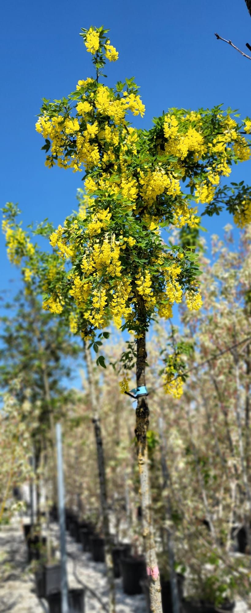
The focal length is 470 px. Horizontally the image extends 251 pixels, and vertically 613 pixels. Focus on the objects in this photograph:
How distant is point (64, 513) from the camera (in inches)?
300

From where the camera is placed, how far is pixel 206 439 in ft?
30.1

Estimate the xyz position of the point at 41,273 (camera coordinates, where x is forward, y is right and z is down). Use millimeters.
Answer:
(3693, -661, -261)

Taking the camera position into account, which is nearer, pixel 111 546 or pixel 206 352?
pixel 111 546

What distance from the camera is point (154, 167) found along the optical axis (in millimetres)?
2621

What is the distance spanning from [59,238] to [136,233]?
44cm

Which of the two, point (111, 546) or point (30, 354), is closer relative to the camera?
point (111, 546)

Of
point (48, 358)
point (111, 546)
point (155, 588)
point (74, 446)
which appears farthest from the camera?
point (74, 446)

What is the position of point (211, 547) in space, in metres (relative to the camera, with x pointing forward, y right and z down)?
(6.82, 1.25, 3.49)

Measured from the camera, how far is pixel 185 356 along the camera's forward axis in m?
6.21

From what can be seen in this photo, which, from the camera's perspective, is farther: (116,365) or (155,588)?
(116,365)

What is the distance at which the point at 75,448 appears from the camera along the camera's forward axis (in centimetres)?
1423

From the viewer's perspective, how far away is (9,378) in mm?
10016

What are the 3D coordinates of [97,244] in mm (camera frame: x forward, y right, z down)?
(2361, -141, -310)

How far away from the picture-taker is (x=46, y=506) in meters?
9.95

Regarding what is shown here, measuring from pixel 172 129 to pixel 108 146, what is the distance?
394mm

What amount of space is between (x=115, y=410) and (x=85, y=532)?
4620 mm

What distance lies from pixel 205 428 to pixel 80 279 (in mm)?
6441

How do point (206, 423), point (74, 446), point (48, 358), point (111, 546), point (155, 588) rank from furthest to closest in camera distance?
point (74, 446)
point (48, 358)
point (206, 423)
point (111, 546)
point (155, 588)

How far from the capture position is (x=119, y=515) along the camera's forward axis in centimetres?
1044

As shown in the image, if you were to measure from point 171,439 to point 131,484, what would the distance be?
2064 millimetres

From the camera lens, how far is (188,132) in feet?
8.98

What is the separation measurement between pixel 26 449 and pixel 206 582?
3425mm
